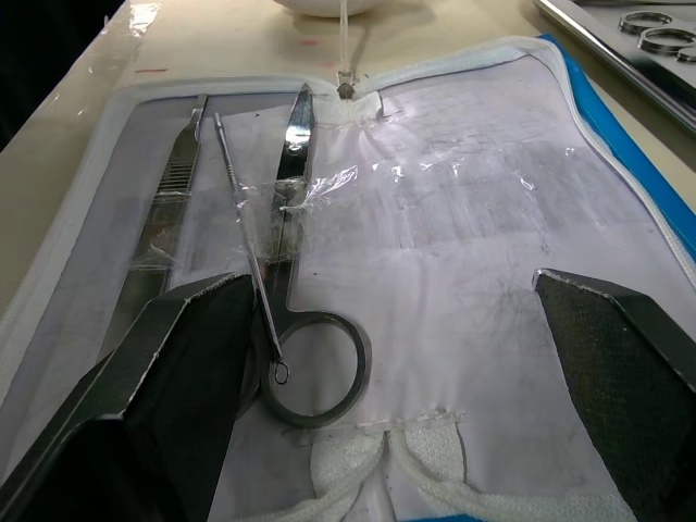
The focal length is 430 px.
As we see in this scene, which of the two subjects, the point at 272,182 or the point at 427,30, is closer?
the point at 272,182

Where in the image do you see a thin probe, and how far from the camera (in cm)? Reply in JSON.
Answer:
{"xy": [245, 240], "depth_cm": 11.7}

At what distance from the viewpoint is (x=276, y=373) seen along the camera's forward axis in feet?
0.314

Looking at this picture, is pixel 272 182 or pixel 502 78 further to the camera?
pixel 502 78

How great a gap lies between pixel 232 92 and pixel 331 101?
0.042m

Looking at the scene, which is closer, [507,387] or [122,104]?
[507,387]

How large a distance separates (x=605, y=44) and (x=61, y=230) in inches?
8.22

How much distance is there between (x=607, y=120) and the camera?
146mm

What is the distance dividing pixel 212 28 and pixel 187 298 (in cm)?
22.2

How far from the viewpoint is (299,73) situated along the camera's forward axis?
194mm

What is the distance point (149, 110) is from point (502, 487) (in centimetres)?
17.2

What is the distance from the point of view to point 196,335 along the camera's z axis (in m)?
0.070

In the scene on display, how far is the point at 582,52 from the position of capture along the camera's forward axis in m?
0.193

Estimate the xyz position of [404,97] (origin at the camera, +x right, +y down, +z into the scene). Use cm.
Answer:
(2.1, -6.2, 16.4)

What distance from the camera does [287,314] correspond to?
104 mm

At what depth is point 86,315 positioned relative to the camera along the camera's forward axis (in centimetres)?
10.4

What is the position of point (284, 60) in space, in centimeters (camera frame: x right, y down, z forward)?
(-3.1, -9.6, 20.5)

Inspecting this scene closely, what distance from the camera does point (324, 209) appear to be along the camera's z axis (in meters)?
0.125

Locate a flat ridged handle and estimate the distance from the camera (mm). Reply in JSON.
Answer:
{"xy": [175, 185], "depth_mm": 135}
